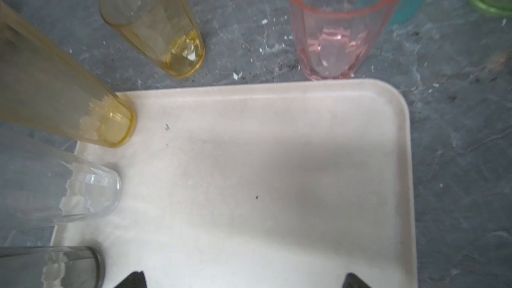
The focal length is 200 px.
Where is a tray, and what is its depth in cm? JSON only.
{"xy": [266, 176], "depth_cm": 20.9}
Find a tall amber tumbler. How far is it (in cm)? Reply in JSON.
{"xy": [29, 86], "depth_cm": 16.3}
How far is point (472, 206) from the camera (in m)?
0.163
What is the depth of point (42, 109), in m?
0.178
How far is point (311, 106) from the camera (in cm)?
21.2
